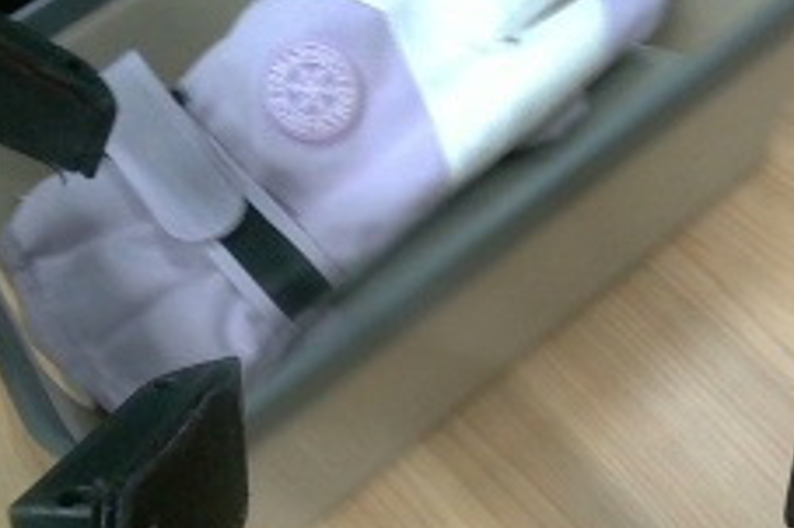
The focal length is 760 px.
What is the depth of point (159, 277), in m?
0.223
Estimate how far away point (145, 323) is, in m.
0.219
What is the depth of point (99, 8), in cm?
27.6
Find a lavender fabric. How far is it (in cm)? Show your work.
Location: (403, 61)
Edges: (238, 21), (408, 230)
Size in the image = √((408 - 238)² + (230 - 21)²) = 269 px
Real size ≈ 8.7 cm
Distance = focal length · real size / size in the image = 760 · 8.7 / 269 = 24.6 cm
